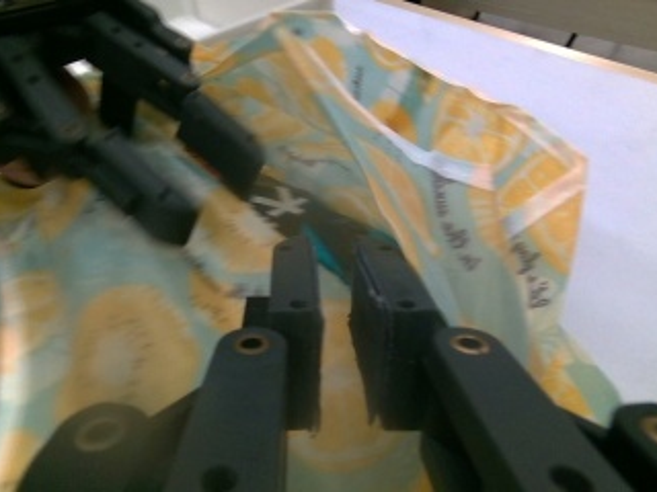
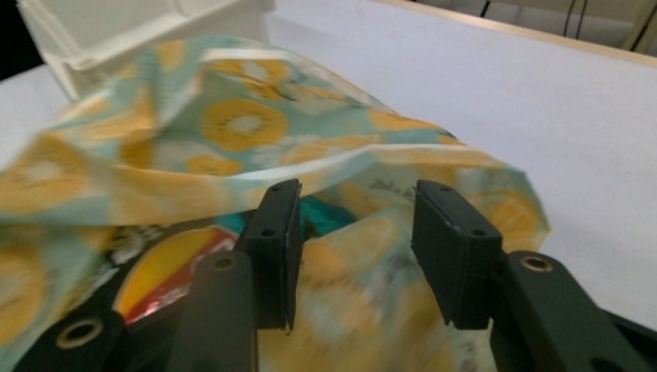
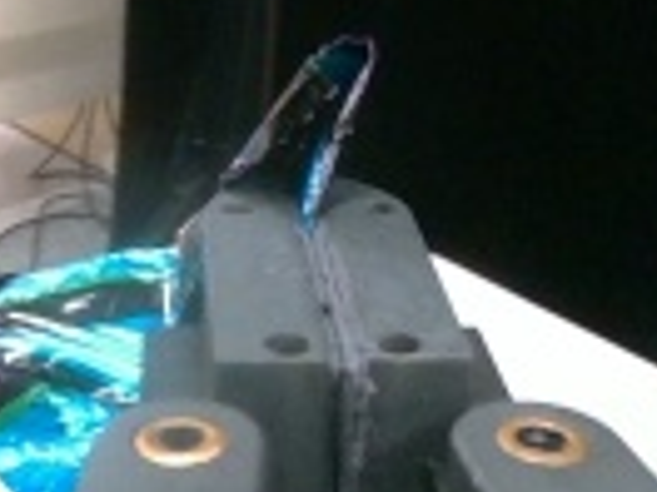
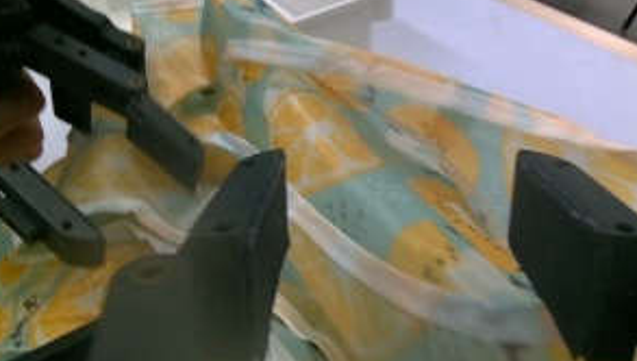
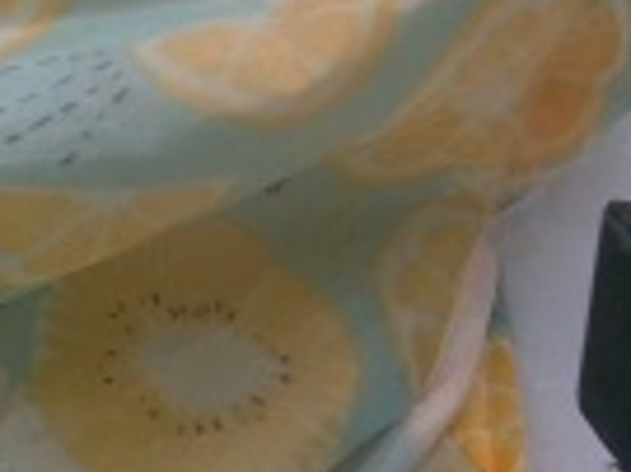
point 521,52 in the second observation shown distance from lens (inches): 13
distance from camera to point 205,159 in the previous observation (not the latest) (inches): 8
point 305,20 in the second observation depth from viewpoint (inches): 17
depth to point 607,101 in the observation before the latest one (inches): 13
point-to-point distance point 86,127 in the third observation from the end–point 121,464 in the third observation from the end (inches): 86
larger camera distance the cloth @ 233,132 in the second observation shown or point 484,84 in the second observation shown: point 484,84 in the second observation shown
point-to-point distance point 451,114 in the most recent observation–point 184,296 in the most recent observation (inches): 2
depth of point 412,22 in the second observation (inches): 16
